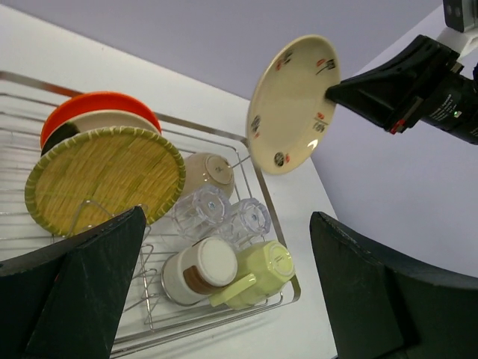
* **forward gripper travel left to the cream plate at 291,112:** 20.2 cm.
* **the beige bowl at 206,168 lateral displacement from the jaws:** 4.9 cm left.
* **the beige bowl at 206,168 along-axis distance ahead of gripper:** 24.3 cm.
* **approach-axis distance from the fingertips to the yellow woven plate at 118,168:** 14.7 cm.
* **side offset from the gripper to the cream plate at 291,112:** 6.7 cm right.
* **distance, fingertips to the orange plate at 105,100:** 27.8 cm.
